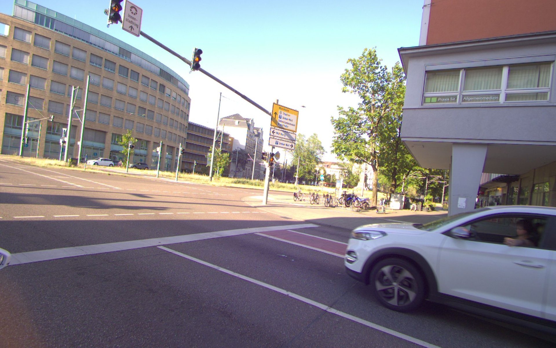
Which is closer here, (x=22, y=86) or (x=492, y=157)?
(x=492, y=157)

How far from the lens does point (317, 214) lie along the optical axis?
15.7 meters

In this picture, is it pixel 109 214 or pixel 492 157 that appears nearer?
pixel 109 214

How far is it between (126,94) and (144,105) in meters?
5.09

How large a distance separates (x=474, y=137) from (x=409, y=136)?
2522 mm

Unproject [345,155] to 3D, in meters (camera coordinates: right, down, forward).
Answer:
(6.33, -2.37, 27.15)

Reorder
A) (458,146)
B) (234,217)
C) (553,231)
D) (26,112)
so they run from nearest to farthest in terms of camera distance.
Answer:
(553,231) → (234,217) → (458,146) → (26,112)

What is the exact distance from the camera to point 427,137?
13.0 meters

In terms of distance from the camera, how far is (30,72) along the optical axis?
4966 centimetres

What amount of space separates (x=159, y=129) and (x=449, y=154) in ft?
231

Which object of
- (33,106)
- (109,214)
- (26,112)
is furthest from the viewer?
(33,106)

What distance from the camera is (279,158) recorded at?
17979 mm

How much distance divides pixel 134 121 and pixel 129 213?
2558 inches

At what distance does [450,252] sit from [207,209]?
32.0 feet

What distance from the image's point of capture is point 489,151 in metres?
13.5

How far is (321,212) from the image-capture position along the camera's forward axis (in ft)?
56.3

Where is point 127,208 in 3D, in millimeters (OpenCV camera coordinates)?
(-4881, 825, 9184)

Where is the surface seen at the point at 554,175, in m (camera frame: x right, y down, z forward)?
(13.53, -0.29, 14.03)

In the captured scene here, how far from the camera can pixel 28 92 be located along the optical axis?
1834 inches

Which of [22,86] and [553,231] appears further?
[22,86]

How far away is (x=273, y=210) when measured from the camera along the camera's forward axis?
15.3m

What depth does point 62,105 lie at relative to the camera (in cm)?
5338

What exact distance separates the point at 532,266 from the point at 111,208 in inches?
384
